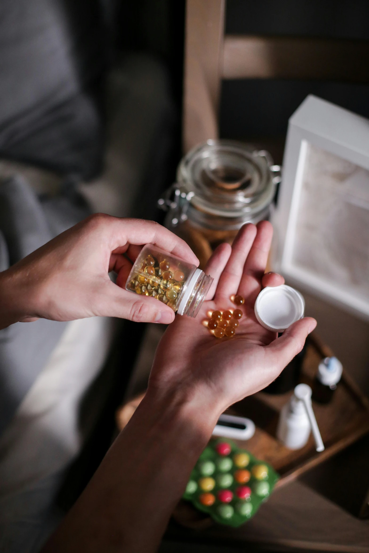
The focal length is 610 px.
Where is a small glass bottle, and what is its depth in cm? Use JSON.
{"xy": [168, 280], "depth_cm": 47.8}
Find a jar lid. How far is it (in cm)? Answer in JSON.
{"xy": [227, 178], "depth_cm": 63.4}
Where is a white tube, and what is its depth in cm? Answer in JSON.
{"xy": [307, 402], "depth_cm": 57.5}
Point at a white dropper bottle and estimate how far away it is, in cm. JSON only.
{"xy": [298, 421], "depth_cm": 59.4}
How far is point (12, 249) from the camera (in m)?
0.56
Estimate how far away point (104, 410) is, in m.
0.74
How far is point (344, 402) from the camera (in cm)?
65.0
